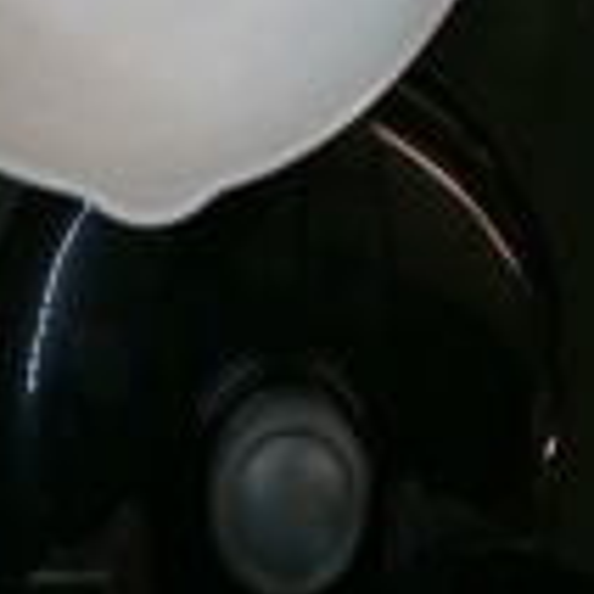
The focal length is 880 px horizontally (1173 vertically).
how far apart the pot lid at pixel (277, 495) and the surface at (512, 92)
72 mm
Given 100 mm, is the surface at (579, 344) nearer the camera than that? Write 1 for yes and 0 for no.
0
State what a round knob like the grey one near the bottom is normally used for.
A knob like that is normally used for gripping, turning or pressing by hand.
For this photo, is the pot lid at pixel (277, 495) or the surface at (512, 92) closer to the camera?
the pot lid at pixel (277, 495)
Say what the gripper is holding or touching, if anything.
No gripper fingers are clearly visible, so I can't tell whether it is holding or touching anything.
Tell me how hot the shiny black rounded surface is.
I can't tell its temperature from the photo.
